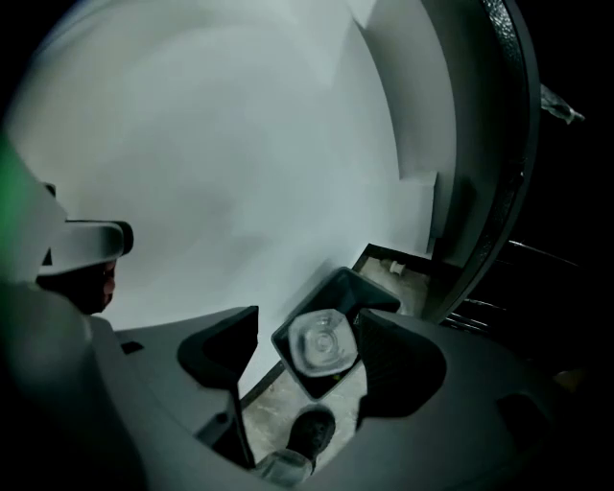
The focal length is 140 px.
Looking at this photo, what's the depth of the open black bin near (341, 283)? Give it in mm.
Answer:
382 mm
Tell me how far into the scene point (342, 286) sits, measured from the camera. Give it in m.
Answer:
0.390 m
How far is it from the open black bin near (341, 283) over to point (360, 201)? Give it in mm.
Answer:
316 mm
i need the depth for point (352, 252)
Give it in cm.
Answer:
56.4 cm
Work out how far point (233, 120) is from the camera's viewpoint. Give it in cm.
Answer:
19.9 cm
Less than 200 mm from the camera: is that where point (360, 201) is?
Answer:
no
